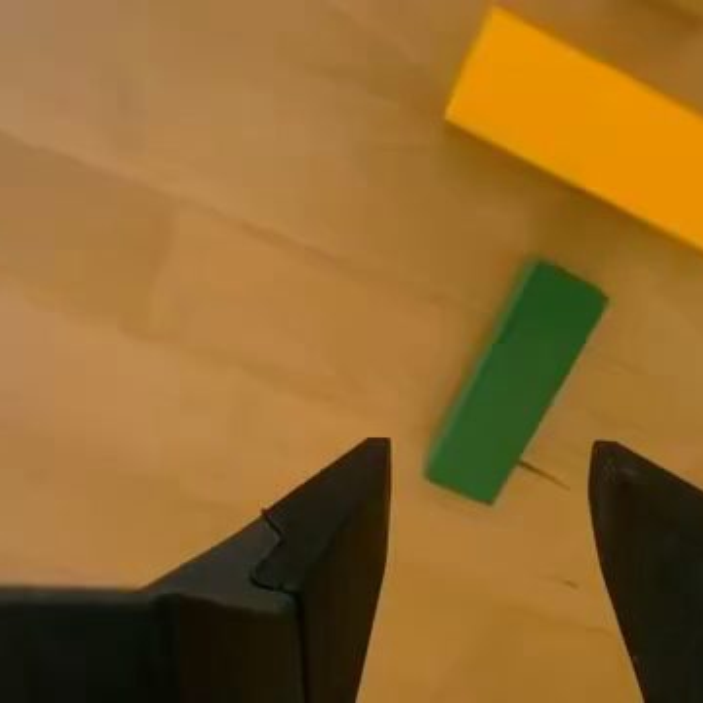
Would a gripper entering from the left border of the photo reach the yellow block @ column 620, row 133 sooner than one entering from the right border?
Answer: no
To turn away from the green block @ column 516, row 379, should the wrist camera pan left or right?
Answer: left
